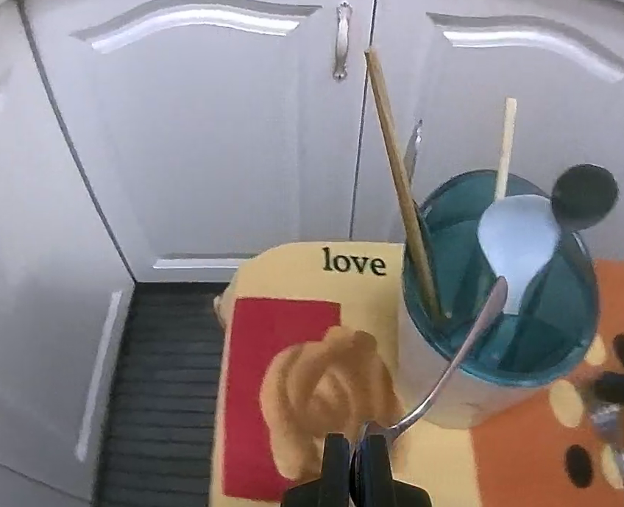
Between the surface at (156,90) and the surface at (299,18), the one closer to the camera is the surface at (299,18).
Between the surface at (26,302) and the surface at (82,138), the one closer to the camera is the surface at (26,302).
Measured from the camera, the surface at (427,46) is 21 inches away.
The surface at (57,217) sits 25 inches from the camera.
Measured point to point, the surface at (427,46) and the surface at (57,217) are 23 inches apart.
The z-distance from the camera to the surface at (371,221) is 31 inches.
